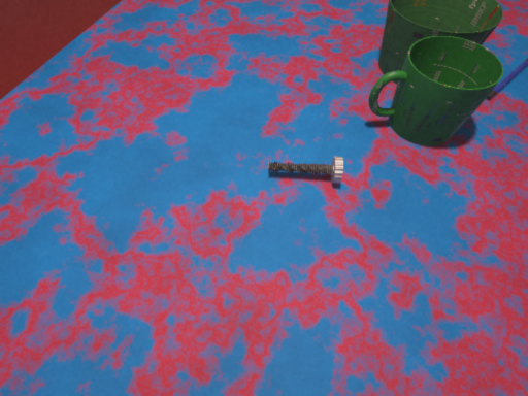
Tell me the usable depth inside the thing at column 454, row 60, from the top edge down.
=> 8 cm
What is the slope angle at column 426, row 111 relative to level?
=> 86 degrees
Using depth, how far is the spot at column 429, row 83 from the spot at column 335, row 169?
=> 12 cm
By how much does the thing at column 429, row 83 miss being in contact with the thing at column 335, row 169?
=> 8 cm
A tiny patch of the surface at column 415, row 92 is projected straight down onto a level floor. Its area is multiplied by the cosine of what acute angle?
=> 87 degrees
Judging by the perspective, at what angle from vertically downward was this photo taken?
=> 33 degrees
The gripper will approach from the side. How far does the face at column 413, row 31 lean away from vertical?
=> 8 degrees
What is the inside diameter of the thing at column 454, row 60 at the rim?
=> 9 cm
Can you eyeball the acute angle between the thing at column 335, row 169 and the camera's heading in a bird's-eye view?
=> 85 degrees
